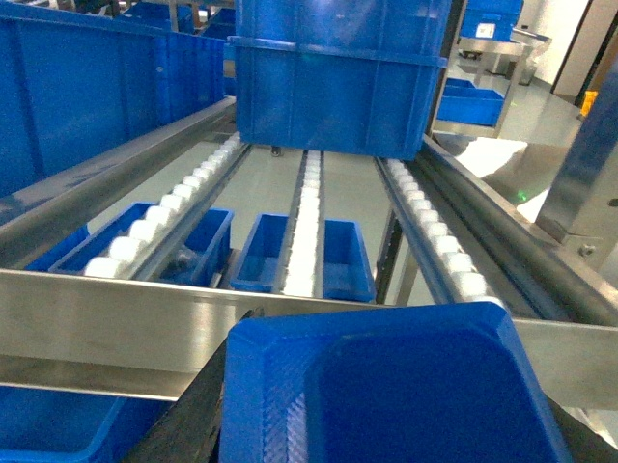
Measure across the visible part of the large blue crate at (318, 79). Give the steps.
Real size ~ 31.9 cm
Edges: (237, 79), (435, 79)
Size in pixels = 435 - 237 = 198 px
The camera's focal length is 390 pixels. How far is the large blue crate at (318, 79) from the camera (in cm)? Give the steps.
Distance = focal length * real size / size in pixels = 390 * 31.9 / 198 = 62.8 cm
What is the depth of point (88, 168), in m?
0.420
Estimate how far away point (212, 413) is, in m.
0.067
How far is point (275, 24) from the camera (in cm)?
60.0
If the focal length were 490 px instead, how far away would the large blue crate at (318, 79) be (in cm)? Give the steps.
Distance = focal length * real size / size in pixels = 490 * 31.9 / 198 = 78.9 cm
